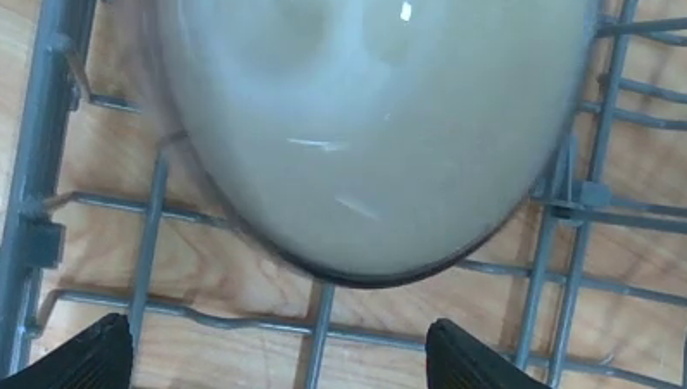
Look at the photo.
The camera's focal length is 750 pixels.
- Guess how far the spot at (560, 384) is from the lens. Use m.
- 0.262 metres
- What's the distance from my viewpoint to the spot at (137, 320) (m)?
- 0.220 metres
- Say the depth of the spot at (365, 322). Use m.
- 0.241 metres
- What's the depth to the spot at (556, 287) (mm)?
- 259 millimetres
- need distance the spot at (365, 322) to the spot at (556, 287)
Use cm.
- 6.9 centimetres
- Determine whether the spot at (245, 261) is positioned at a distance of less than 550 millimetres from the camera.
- yes
